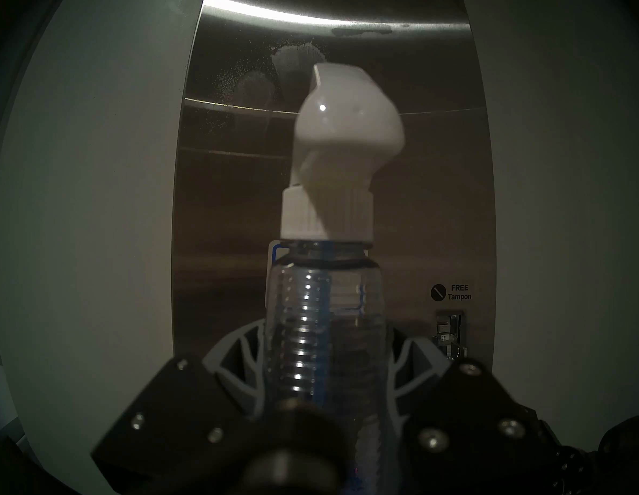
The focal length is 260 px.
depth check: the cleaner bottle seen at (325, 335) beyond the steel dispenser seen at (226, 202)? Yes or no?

No.

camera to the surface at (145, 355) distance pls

~20.1 cm.

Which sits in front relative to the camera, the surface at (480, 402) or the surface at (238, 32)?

The surface at (480, 402).

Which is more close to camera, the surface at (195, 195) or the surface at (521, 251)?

The surface at (195, 195).

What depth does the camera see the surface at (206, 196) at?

~21.0 cm.

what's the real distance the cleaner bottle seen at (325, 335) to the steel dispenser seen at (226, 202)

~16.8 cm.

